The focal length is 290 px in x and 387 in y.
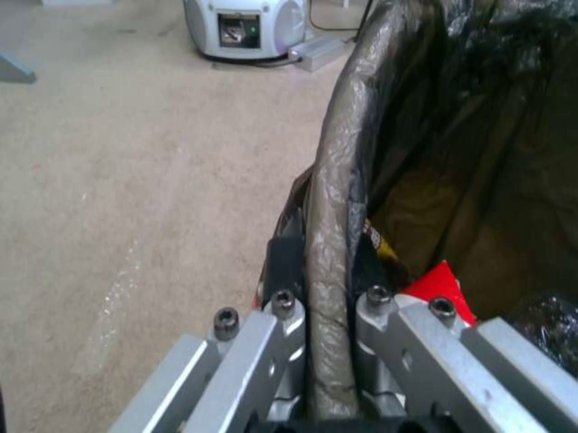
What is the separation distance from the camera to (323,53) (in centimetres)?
111.4

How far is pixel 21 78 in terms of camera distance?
947mm

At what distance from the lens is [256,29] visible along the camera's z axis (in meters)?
1.038
